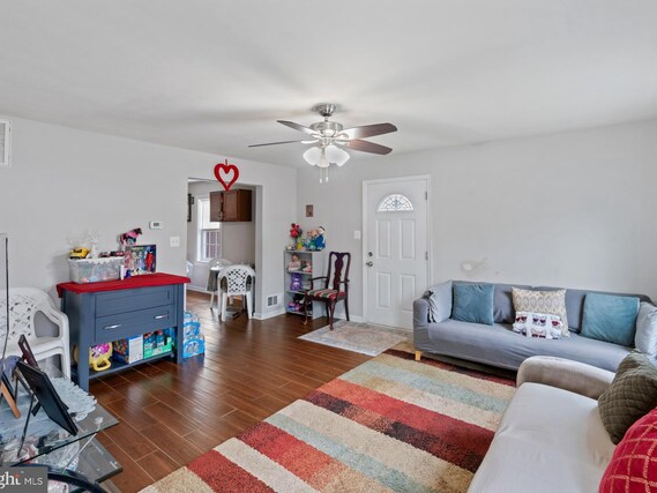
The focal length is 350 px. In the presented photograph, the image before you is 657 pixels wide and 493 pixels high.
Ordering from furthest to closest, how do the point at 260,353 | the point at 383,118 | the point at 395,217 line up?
1. the point at 395,217
2. the point at 260,353
3. the point at 383,118

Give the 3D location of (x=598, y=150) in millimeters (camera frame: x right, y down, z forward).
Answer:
(2644, -937, 3336)

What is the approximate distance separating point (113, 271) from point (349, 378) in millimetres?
2505

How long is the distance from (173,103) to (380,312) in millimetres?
3523

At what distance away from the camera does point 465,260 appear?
13.6ft

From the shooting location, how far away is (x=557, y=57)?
6.50 feet

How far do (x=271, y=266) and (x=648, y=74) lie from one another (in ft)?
15.0

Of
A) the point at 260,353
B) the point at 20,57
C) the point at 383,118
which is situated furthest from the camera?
the point at 260,353

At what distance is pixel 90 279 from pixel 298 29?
295 centimetres

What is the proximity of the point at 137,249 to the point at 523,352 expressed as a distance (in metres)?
3.98

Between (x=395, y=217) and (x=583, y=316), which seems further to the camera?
(x=395, y=217)

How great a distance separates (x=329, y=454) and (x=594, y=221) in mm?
3283

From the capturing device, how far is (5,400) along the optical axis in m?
1.65

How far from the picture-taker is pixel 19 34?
181 centimetres

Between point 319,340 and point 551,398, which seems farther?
point 319,340

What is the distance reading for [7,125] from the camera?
10.0 feet

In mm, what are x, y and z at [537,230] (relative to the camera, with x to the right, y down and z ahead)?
(2249, -174, 3684)

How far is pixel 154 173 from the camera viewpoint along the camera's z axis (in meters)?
4.02

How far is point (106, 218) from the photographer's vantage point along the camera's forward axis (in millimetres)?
3671

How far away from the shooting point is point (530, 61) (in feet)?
6.69

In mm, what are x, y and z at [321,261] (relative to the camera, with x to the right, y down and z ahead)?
(-105, 233, 5399)

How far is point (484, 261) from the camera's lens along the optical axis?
402 cm

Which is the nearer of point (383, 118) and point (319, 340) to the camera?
point (383, 118)
